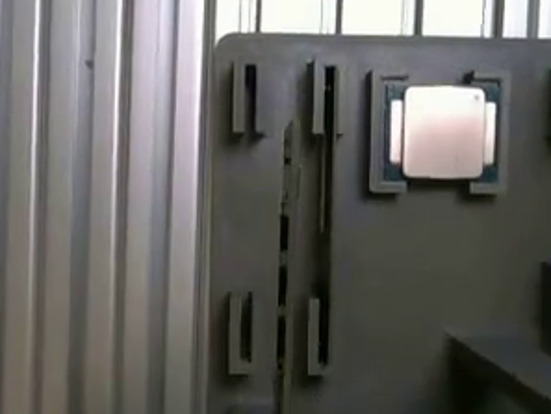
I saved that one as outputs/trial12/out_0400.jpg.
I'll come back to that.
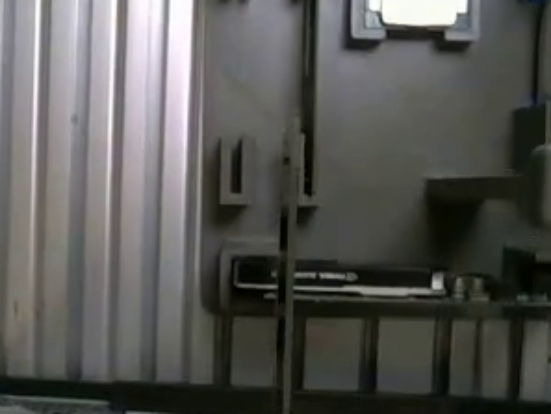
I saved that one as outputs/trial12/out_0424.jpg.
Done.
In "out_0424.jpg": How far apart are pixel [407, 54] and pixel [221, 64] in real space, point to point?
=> 9.6 cm.
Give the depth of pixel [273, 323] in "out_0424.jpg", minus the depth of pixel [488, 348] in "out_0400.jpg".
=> 5.5 cm.
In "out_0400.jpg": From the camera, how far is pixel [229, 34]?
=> 35.4 cm.
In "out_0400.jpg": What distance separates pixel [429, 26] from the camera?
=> 36.6 cm.
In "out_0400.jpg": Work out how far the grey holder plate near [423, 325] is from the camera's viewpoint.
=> 35.9 cm.
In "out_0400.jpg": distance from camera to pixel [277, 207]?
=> 35.4 cm.
